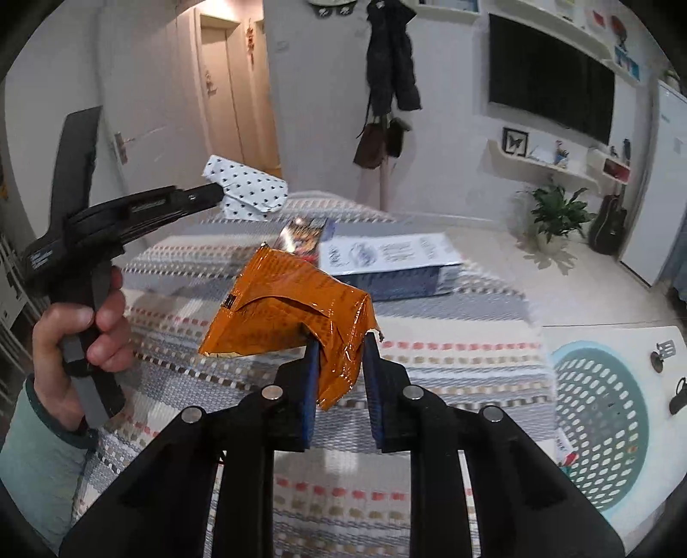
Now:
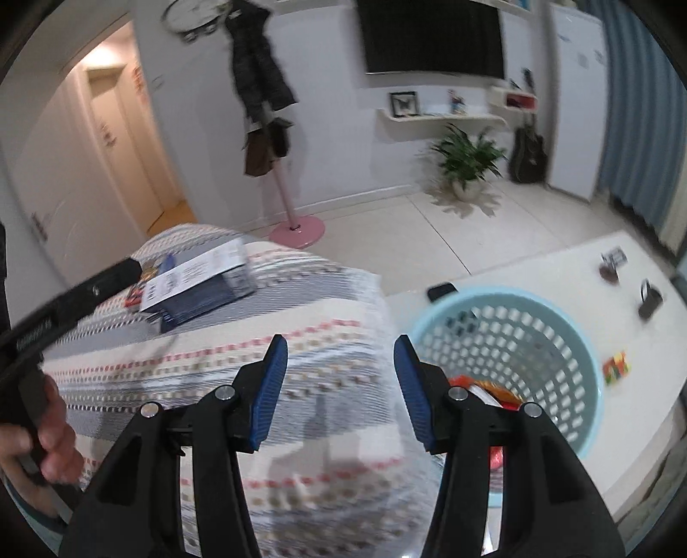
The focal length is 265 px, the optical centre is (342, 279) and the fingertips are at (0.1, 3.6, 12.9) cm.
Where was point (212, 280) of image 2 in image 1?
[422, 269]
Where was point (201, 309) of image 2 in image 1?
[391, 295]
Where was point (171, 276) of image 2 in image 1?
[360, 248]
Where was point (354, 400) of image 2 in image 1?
[543, 415]
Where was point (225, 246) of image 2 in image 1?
[431, 238]
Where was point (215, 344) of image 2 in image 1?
[412, 339]
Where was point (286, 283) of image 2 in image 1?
[479, 294]
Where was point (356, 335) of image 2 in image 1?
[541, 359]
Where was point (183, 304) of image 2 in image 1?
[375, 283]
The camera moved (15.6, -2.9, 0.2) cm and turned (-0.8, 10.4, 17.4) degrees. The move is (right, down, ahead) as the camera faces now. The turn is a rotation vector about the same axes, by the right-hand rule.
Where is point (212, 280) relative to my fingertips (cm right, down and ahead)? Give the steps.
In image 1: (422, 269)
Lens distortion: too large to triangulate
Depth by eye: about 23.5 cm
Right of the camera: about -12.7 cm
Down from the camera: about 0.1 cm
Offset = (right, down, depth) - fingertips = (-12.7, 0.1, 23.5) - (0.1, 3.6, 12.9) = (-12.8, -3.5, 10.6) cm
Would the fingertips close on that exact spot? no
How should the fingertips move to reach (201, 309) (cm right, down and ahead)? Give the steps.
In image 1: (391, 295)
Lens distortion: too large to triangulate
Depth by eye: about 24.5 cm
Right of the camera: about -14.6 cm
Down from the camera: about 3.1 cm
Offset = (right, down, depth) - fingertips = (-14.6, 3.1, 24.5) - (0.1, 3.6, 12.9) = (-14.7, -0.5, 11.6) cm
Would the fingertips close on that exact spot? no
